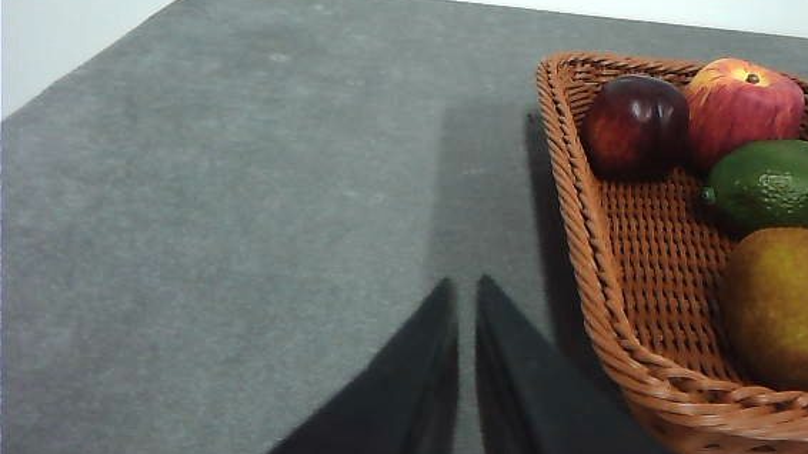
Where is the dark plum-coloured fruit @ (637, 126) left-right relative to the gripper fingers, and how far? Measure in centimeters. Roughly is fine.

Right by 10 centimeters.

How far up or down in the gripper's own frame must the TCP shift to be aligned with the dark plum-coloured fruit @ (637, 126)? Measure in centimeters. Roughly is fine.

Down by 5 centimeters.

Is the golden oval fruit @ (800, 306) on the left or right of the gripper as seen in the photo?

Right.

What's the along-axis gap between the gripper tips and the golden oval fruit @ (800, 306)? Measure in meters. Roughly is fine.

0.12 meters.

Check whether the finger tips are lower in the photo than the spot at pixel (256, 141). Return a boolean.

True.

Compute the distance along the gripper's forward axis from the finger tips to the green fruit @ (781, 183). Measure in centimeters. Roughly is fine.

20 centimeters.

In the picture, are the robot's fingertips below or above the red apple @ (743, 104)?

Below.

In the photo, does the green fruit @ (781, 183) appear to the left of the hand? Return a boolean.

False

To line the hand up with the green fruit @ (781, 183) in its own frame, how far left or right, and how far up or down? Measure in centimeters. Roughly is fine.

Right by 16 centimeters and down by 7 centimeters.

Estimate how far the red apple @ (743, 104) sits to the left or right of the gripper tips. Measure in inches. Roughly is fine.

Right by 6 inches.

